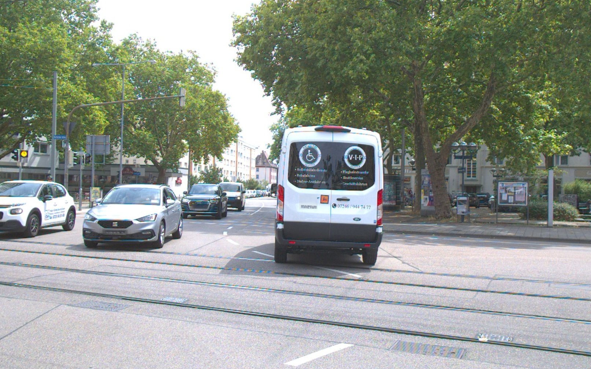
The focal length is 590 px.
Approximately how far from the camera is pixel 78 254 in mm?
12586

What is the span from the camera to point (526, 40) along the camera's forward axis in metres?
26.4

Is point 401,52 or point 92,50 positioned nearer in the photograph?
point 401,52

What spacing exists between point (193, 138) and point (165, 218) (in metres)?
52.3

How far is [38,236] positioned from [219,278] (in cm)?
901

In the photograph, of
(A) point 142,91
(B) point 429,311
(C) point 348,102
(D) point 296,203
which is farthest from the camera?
(A) point 142,91

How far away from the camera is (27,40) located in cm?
4263

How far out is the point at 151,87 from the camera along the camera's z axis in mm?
67875

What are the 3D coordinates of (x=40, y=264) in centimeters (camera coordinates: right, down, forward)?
(-462, 138, 1076)

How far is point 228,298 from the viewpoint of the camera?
777 centimetres

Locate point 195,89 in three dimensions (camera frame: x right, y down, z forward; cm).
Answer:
(-1263, -1145, 7447)

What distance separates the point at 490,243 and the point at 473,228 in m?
6.67

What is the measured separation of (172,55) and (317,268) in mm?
73172

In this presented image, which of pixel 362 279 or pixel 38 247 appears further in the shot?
pixel 38 247

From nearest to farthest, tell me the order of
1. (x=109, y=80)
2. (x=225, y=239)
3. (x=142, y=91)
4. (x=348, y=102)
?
(x=225, y=239), (x=348, y=102), (x=109, y=80), (x=142, y=91)

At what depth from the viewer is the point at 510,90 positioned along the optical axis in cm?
3793

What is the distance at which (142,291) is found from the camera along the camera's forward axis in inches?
323

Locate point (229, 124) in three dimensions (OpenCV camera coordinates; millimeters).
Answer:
(-7731, -6676, 69006)

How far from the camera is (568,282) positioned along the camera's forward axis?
9.69 meters

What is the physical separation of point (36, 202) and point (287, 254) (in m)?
8.72

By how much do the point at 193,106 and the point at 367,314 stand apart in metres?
61.2

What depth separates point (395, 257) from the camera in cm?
1305

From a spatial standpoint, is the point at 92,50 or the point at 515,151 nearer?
the point at 515,151
